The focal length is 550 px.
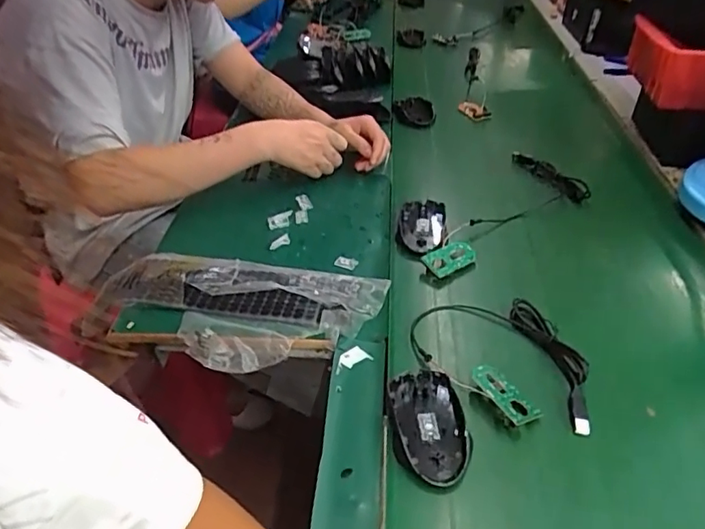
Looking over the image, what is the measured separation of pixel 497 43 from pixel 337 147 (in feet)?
3.142

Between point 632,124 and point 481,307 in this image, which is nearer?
point 481,307

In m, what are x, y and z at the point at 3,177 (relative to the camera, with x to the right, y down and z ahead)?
(-0.605, -0.151, 0.945)

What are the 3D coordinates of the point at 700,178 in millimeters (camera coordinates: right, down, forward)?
(478, -118, 749)

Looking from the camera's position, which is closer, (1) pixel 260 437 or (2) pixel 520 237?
(2) pixel 520 237

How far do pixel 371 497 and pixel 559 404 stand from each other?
0.644ft

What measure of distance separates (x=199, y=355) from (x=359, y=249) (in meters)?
0.234

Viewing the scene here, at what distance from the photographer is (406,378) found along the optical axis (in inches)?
20.78

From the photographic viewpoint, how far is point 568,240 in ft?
2.371

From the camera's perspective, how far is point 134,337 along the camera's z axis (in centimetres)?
58.3

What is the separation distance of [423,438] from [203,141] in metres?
0.561

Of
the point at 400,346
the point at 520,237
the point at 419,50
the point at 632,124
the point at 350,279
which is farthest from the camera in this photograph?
the point at 419,50

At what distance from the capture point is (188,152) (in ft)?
2.788

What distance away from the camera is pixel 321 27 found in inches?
54.99

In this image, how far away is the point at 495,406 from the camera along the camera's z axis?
0.497 metres

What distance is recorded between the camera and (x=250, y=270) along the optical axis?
645 mm

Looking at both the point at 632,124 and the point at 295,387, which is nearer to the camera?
the point at 295,387

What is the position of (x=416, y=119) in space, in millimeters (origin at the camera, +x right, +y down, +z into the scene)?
(120, -271, 1024)

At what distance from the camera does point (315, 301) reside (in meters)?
0.604

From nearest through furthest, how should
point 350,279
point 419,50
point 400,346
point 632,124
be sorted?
point 400,346, point 350,279, point 632,124, point 419,50

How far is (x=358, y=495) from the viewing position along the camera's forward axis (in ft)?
1.433

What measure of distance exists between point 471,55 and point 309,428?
3.080ft

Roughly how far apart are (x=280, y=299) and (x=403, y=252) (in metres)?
0.180
